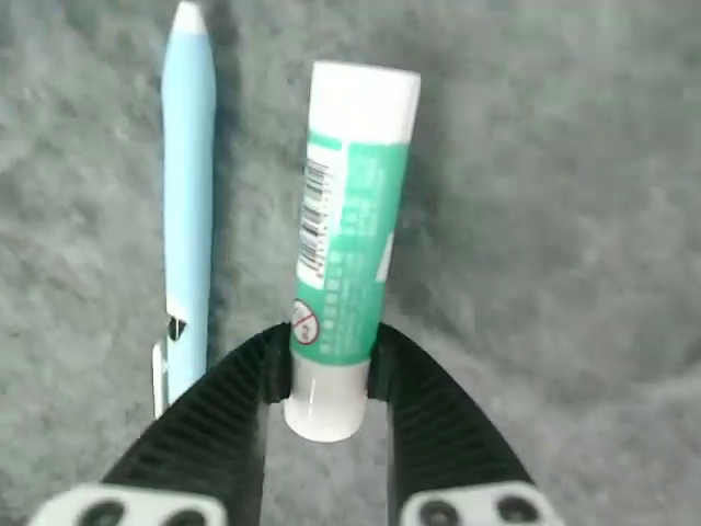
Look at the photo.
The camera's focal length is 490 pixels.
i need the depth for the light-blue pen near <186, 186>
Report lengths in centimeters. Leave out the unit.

11.4

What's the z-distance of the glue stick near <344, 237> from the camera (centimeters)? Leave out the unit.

10.0

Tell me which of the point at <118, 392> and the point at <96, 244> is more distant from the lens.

point at <118, 392>

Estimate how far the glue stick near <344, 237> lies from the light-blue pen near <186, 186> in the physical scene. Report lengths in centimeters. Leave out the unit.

4.1

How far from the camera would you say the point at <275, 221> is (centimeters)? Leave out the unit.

12.6

